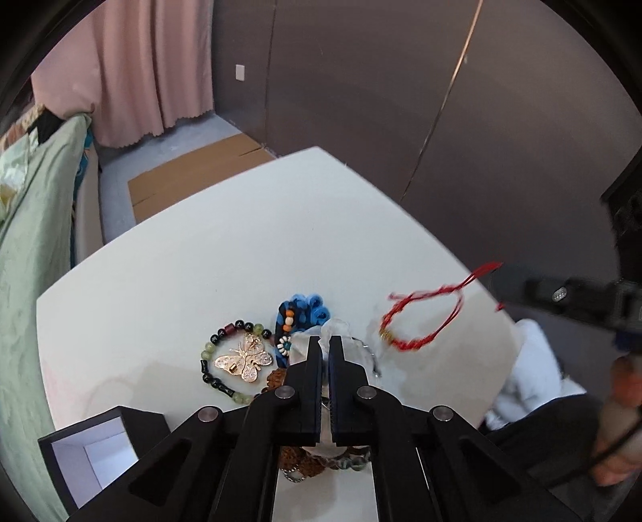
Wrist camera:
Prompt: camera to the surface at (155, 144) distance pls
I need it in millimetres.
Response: 1052 millimetres

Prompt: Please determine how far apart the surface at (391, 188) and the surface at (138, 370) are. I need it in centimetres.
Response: 70.9 centimetres

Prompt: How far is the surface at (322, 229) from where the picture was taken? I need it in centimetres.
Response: 23.7 centimetres

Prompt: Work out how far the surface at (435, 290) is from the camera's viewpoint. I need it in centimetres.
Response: 21.6 centimetres

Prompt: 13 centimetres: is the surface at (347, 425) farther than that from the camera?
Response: no

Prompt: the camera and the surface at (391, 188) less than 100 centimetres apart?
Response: yes

